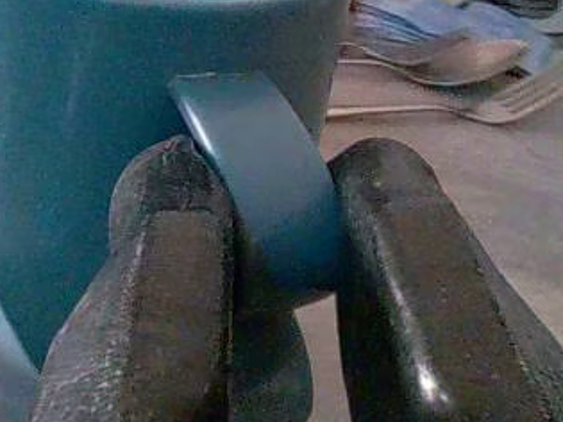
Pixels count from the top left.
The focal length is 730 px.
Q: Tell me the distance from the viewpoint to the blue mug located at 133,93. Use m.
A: 0.100 metres.
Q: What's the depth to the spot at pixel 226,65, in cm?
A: 10.2 centimetres.
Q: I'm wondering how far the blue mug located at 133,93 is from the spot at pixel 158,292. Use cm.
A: 4.3 centimetres.
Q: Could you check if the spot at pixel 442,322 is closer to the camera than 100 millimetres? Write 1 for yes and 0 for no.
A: 1
